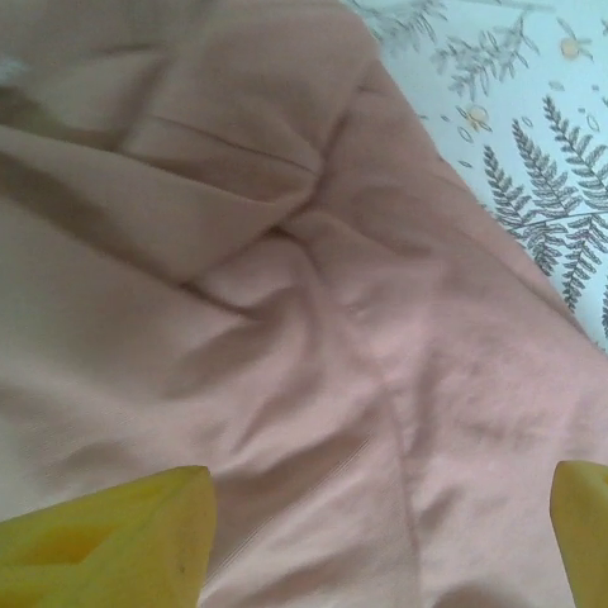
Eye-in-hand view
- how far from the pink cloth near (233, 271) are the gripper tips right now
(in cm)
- 9.9 centimetres
